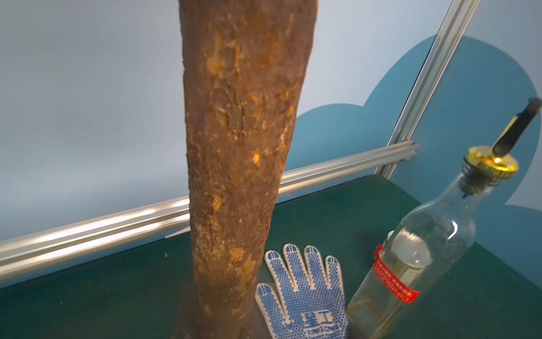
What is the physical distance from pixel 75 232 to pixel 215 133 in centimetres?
30.7

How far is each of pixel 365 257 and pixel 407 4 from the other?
0.41 meters

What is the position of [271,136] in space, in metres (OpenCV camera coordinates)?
(0.000, -0.012, 0.102)

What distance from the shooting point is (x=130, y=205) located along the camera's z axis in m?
0.36

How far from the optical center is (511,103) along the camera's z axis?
0.47 m

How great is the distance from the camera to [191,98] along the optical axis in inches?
3.96

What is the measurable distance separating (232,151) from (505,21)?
61.6 centimetres

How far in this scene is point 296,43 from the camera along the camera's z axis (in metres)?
0.09

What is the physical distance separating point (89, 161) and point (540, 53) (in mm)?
717

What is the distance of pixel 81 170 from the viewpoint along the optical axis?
301 mm

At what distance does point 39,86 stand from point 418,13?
574 millimetres

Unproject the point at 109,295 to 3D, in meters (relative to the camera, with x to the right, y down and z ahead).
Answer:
(-0.220, 0.160, 0.308)

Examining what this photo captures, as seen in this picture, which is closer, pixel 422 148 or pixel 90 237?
pixel 90 237

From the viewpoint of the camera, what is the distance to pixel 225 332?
0.679 feet

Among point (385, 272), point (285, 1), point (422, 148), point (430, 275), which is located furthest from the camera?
point (422, 148)

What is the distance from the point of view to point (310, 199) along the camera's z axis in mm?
525

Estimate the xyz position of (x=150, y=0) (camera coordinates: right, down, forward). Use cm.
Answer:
(-12.5, -16.2, 26.5)

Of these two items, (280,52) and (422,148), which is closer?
(280,52)

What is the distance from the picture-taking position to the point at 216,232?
131mm

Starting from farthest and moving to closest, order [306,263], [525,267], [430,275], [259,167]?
[525,267], [306,263], [430,275], [259,167]

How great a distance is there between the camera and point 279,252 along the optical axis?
1.317 ft

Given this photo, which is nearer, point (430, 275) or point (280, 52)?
point (280, 52)
